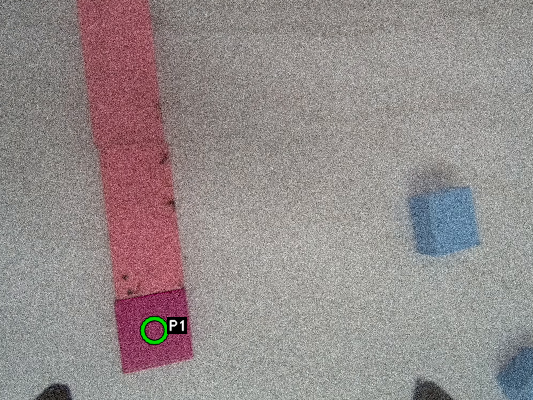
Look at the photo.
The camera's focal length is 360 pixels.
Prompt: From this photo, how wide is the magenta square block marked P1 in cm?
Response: 3.0 centimetres

